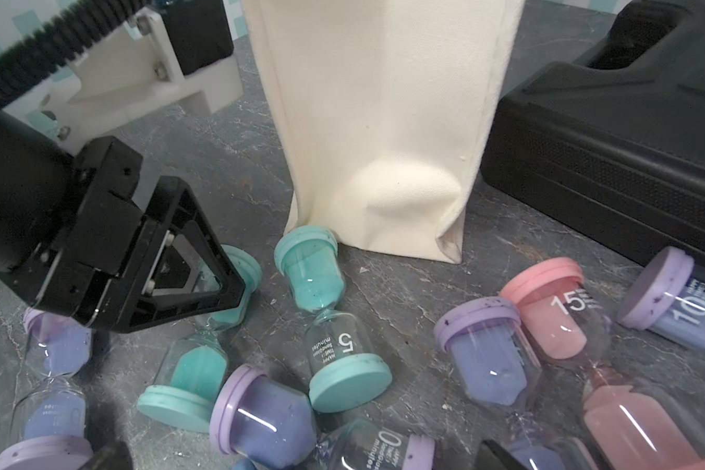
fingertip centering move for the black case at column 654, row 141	Right 7.4 inches; up 2.4 inches.
